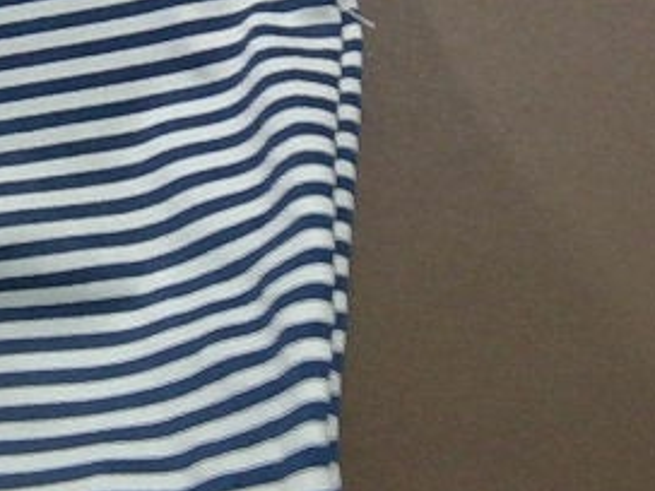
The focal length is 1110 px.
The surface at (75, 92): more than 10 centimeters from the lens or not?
yes
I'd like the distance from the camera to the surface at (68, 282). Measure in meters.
0.203 meters
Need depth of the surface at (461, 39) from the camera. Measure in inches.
8.5 inches
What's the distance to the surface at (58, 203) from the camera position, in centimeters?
20.3 centimeters
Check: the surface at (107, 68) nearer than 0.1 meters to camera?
no
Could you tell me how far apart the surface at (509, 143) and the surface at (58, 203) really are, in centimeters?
8.6 centimeters
